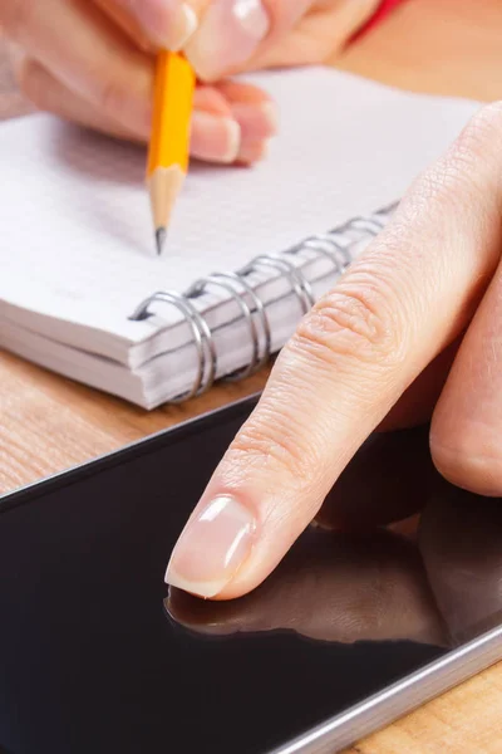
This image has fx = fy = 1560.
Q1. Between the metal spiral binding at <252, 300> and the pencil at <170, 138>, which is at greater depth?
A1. the pencil

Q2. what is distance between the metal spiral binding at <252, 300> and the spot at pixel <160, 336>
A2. 1.9 cm

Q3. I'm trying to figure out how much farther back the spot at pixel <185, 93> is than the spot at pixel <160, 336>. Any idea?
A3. 6.6 cm

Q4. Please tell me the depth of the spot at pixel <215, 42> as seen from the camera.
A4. 31.9 cm

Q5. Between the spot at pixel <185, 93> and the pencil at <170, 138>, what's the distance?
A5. 1.5 cm

